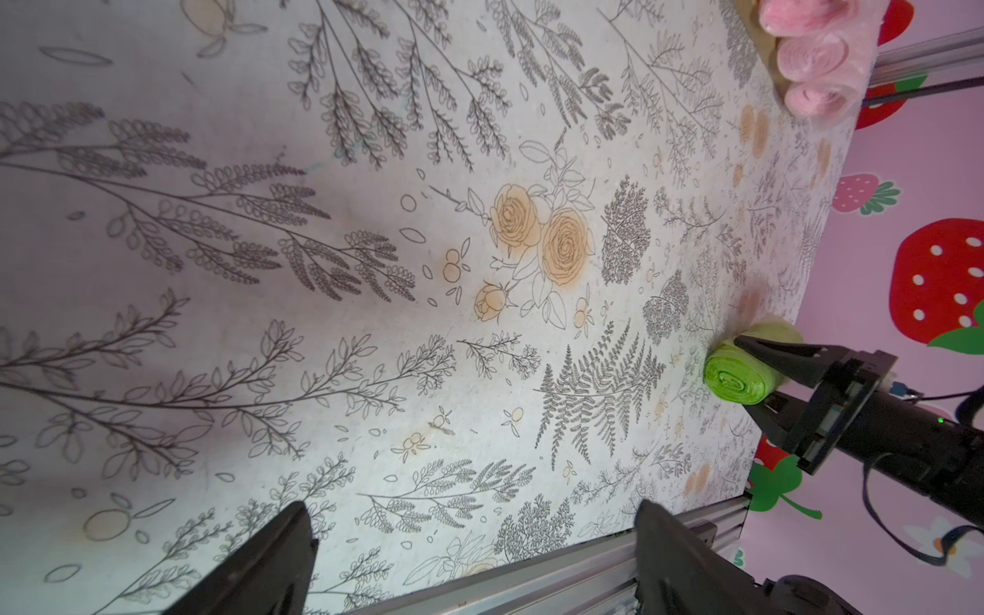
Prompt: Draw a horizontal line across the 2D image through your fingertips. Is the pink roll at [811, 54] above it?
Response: Yes.

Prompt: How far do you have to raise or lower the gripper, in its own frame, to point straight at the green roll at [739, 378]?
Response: Shift 0.108 m down.

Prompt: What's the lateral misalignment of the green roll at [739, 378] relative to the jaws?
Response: 0.249 m to the right, approximately.

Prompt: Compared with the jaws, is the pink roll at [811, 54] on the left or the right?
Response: Confirmed: right.

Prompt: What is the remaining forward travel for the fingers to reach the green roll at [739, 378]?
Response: Around 0.207 m forward.

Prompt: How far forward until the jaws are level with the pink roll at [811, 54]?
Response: 0.269 m more.

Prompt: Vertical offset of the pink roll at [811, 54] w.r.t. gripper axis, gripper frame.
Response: Move 0.140 m up.

